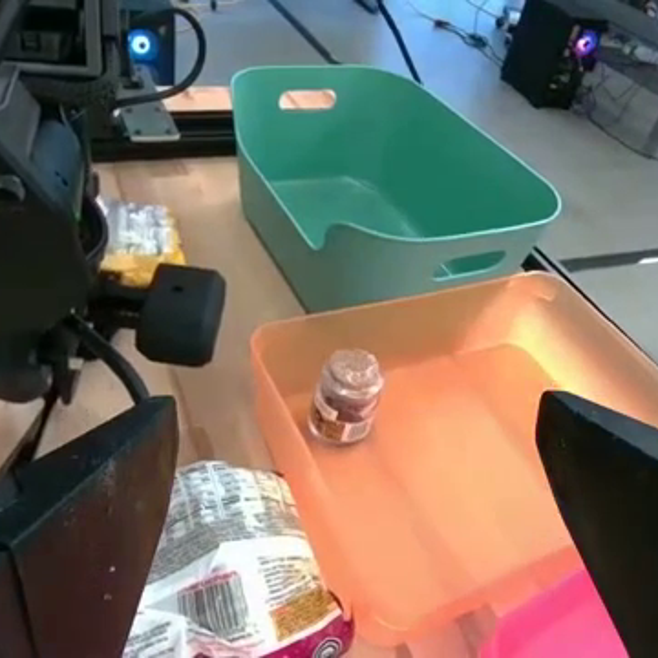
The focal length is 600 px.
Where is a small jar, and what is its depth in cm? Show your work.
Position in the image: (346, 399)
Opposite edges: (335, 444), (358, 350)
Size in the image = √((358 − 335)² + (444 − 350)²) = 97 px
True size ≈ 6.3 cm
Depth = focal length × true size / size in the image = 600 × 6.3 / 97 = 39.0 cm
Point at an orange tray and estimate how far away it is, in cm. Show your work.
Position in the image: (435, 529)
Opposite edges: (437, 293), (561, 576)
Size in the image = √((561 − 437)² + (576 − 293)²) = 309 px
True size ≈ 19.5 cm
Depth = focal length × true size / size in the image = 600 × 19.5 / 309 = 37.9 cm
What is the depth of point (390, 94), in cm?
57.9
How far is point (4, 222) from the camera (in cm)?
18.3
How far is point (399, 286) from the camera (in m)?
0.39
